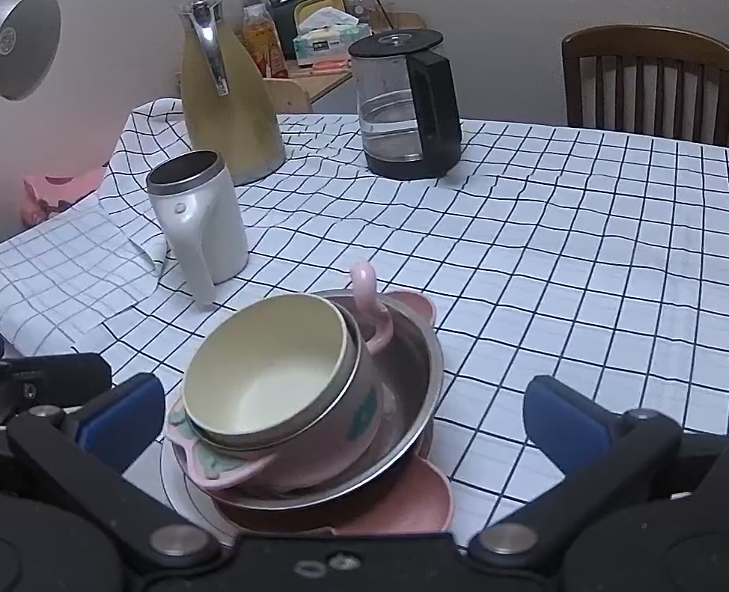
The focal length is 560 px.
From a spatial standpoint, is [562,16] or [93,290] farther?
[562,16]

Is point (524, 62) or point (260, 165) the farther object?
point (524, 62)

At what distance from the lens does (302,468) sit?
0.300 metres

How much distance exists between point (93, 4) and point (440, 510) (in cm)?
108.8

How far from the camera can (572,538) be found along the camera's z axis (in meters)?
0.062

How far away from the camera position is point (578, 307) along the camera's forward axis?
49.1cm

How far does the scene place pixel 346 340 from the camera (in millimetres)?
315

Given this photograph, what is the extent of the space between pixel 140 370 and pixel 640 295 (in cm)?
49.1

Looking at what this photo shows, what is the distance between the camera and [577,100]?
126.8 centimetres

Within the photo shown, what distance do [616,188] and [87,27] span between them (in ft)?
3.227

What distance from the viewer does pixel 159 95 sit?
1.105m

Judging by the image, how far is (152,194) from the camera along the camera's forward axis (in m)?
0.548

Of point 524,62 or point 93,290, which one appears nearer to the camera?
point 93,290

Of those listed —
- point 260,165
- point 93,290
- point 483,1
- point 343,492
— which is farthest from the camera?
point 483,1

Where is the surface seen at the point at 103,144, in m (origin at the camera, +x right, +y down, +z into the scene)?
(-0.530, -0.302, 1.015)

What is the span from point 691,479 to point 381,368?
0.966ft

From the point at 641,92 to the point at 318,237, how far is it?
1.038 m

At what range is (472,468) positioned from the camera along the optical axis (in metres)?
0.381

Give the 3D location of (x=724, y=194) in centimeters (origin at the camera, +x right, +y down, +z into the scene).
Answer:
(45.0, -11.7, 58.3)

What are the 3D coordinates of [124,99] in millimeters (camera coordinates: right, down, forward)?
(-499, -402, 1030)

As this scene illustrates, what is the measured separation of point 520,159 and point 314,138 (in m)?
0.354

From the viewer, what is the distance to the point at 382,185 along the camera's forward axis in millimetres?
732

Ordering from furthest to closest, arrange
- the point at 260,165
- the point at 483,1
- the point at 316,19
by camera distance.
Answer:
the point at 483,1, the point at 316,19, the point at 260,165
